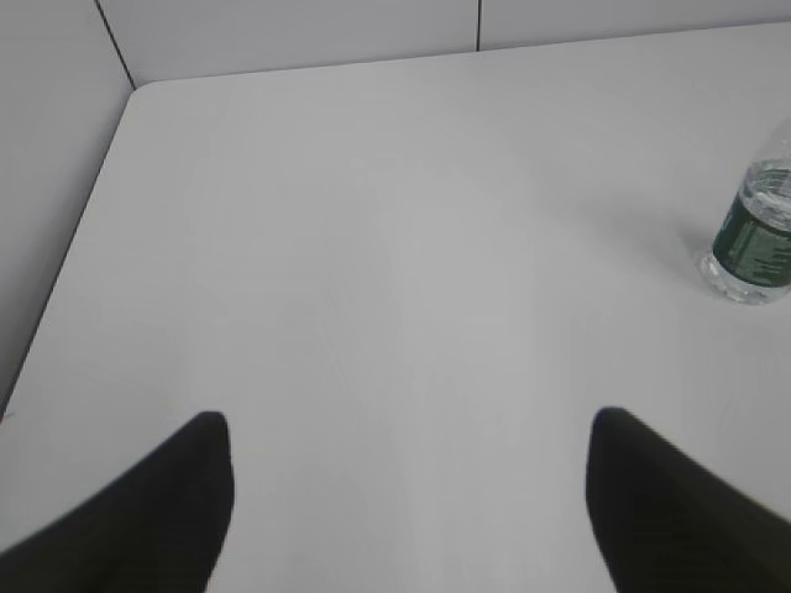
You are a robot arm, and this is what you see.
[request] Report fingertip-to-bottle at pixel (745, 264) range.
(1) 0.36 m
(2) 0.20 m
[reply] 1
